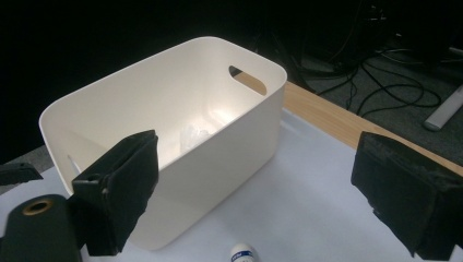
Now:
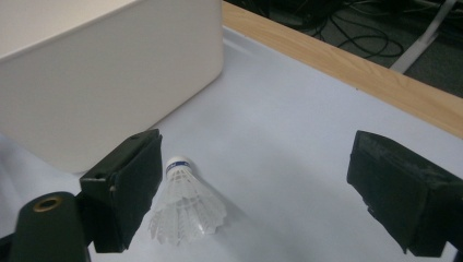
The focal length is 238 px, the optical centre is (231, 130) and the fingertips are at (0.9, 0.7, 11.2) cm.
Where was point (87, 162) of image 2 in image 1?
[162, 241]
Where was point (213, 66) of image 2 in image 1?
[270, 152]
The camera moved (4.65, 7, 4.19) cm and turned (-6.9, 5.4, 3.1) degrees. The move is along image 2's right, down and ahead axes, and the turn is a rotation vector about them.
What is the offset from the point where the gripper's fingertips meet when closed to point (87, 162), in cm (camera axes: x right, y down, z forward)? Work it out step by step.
Same point in image 1: (162, 241)
Lens distortion: small
Without the rotation = (162, 241) rotated by (6.9, -5.4, -3.1) degrees = (146, 215)
Parallax in x = 146 − 87 = 59 px
Pixels from centre = 146 − 231 = -85 px
Depth = (focal length × move right − pixels from centre × move ahead) / parallax = (238 × 4.65 − (-85) × 4.19) / 59 = (1106.7 − (-356.15)) / 59 = 1462.85 / 59 = 24.8 cm
Right of the camera = (x − centre x) × depth / focal length = (87 − 231) × 24.8 / 238 = -15.0 cm
Down from the camera = (y − centre y) × depth / focal length = (162 − 130) × 24.8 / 238 = 3.3 cm
Offset = (right, down, depth) − fingertips = (-15.0, 3.3, 24.8) − (0.9, 0.7, 11.2) = (-15.9, 2.6, 13.6) cm
Would the fingertips close on that exact spot? no
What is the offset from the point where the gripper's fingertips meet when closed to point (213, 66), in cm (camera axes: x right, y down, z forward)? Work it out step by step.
Same point in image 1: (270, 152)
Lens distortion: small
Without the rotation = (270, 152) rotated by (6.9, -5.4, -3.1) degrees = (247, 122)
Parallax in y = 122 − 66 = 56 px
Pixels from centre = 122 − 130 = -8 px
Depth = (focal length × move down − pixels from centre × move ahead) / parallax = (238 × 7 − (-8) × 4.19) / 56 = (1666 − (-33.52)) / 56 = 1699.52 / 56 = 30.3 cm
Right of the camera = (x − centre x) × depth / focal length = (213 − 231) × 30.3 / 238 = -2.3 cm
Down from the camera = (y − centre y) × depth / focal length = (66 − 130) × 30.3 / 238 = -8.1 cm
Offset = (right, down, depth) − fingertips = (-2.3, -8.1, 30.3) − (0.9, 0.7, 11.2) = (-3.2, -8.8, 19.1) cm
Would the fingertips close on that exact spot? no
